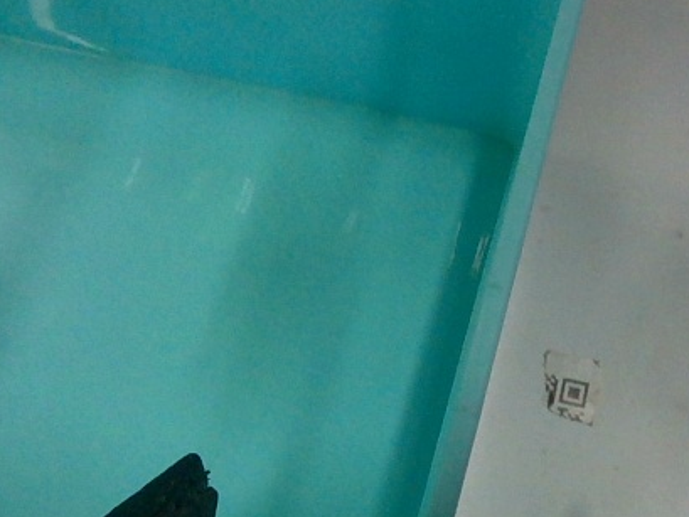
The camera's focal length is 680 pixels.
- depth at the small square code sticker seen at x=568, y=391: 19 cm
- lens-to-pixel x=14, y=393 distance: 21 cm
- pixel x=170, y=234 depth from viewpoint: 22 cm
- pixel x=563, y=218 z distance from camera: 21 cm
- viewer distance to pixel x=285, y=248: 22 cm
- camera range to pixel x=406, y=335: 20 cm
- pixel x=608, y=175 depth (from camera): 21 cm
